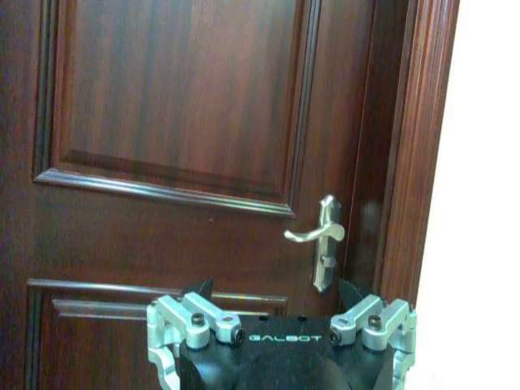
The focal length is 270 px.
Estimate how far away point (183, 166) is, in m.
0.505
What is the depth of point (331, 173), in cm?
56.2
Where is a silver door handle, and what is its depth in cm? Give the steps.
Pixel: (333, 231)
Edges: (283, 234), (344, 231)
Size in pixels = √((344 − 283)² + (234 − 231)²) = 61 px
Real size ≈ 12.3 cm
Distance = focal length × real size ÷ size in pixels = 270 × 12.3 ÷ 61 = 54.4 cm
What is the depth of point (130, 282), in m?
0.502
